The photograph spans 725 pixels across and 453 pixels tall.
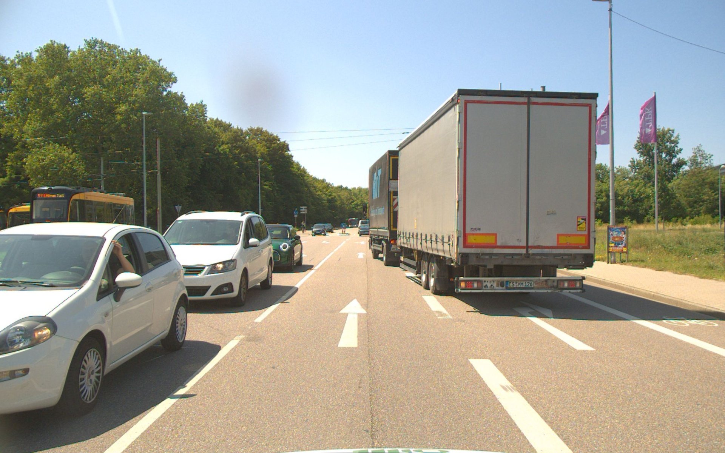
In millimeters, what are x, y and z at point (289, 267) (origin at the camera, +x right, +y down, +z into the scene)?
(-2469, 1321, 19141)

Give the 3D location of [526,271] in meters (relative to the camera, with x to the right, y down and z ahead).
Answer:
(3.10, 0.92, 11.94)

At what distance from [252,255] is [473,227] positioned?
440 cm

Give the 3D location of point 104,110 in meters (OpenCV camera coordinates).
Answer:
(-30.18, -12.22, 69.77)

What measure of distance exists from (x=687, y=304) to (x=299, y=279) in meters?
9.38

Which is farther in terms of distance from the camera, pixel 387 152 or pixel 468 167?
pixel 387 152

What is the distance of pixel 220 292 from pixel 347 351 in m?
3.97

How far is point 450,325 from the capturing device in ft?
31.1

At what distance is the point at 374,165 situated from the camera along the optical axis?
64.5ft

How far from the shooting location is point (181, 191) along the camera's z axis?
7894cm

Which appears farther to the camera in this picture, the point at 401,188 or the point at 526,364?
the point at 401,188

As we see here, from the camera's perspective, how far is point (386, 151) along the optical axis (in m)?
19.3

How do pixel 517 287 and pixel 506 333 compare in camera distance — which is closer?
pixel 506 333

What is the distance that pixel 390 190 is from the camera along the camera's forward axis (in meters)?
19.5

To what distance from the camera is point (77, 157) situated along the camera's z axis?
6883 cm

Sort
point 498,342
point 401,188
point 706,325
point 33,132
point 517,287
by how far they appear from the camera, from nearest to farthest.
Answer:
point 498,342 → point 706,325 → point 517,287 → point 401,188 → point 33,132

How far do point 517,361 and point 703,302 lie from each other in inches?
248

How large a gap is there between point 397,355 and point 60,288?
3.82 m

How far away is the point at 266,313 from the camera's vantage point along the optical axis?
10.5m

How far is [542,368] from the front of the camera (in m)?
6.71

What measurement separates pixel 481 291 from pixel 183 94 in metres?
71.2

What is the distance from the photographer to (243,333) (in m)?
8.51

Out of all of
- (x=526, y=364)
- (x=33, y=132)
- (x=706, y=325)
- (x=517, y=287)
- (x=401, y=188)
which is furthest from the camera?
(x=33, y=132)
